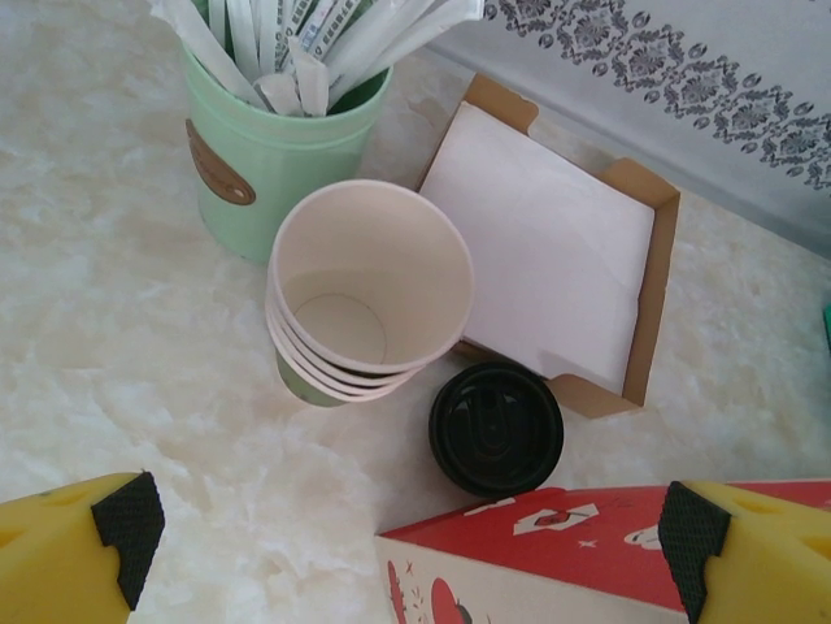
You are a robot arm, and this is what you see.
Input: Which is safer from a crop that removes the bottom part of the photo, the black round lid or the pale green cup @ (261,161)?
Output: The pale green cup
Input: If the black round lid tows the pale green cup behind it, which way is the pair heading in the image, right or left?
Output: Right
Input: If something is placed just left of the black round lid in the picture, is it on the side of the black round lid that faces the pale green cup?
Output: Yes
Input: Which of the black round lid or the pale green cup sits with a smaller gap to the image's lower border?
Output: The black round lid
